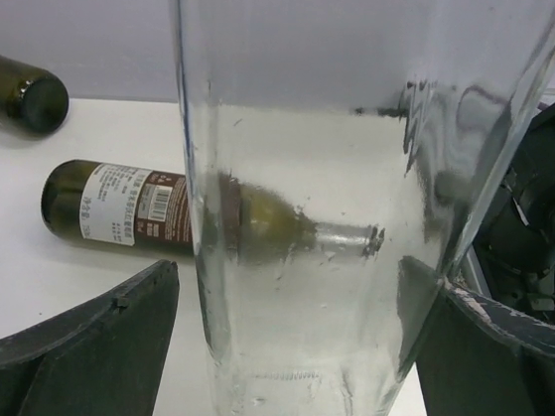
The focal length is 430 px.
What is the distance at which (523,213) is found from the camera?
1.066 feet

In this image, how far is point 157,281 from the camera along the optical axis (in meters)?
0.12

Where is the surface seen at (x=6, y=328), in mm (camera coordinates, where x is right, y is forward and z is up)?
(-215, 346, -96)

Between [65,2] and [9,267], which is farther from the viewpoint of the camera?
[65,2]

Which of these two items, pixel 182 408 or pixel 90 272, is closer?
pixel 182 408

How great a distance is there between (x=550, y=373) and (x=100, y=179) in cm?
35.5

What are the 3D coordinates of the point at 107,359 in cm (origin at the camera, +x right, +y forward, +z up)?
(-3.5, 9.0, -3.2)

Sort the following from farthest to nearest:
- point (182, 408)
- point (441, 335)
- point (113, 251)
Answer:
point (113, 251) → point (182, 408) → point (441, 335)

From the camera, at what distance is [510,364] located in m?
0.07

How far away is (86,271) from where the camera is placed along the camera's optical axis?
15.10 inches

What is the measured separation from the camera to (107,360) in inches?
3.54

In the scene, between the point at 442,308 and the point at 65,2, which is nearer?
the point at 442,308

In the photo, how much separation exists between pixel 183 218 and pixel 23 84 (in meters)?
0.26

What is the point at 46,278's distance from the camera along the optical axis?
378 mm

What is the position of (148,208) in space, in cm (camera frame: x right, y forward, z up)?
(-10.3, 34.8, 0.0)

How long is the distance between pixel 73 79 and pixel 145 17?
5.80 inches

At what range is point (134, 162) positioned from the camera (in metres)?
0.48

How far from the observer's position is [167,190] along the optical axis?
354mm

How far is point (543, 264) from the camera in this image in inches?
14.71

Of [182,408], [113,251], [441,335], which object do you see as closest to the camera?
[441,335]

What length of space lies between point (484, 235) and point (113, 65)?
1.688ft

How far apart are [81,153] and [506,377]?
496 mm

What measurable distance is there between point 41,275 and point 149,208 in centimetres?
12.3
